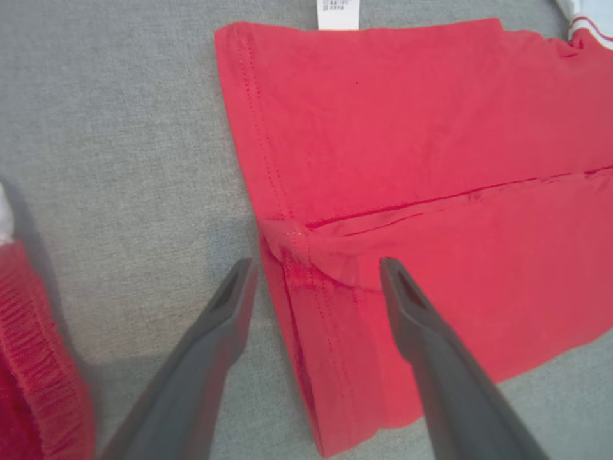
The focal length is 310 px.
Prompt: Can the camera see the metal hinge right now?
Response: no

